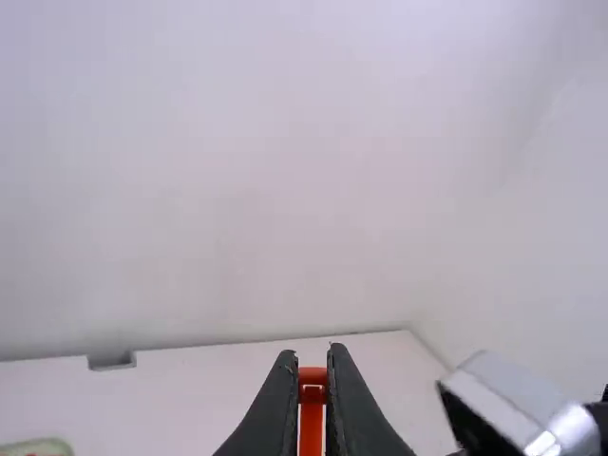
How much distance separates the camera from point (332, 75), in centimetres? Reply in plain English.
About 55.0 centimetres.

Say how far point (173, 271) is from point (427, 180). Use centimetres. Reply in plain English.
Around 54.0 centimetres.

Of point (427, 180) and point (22, 431), which has the smaller depth? Reply in plain English.
Looks like point (22, 431).

Can you tell how far point (235, 77) is from the camera, in centimetres? Reply in plain English.
That's 47.8 centimetres.

Of point (248, 380) and point (230, 185), which one is farther from the camera? Reply in plain English.
Point (248, 380) is farther.

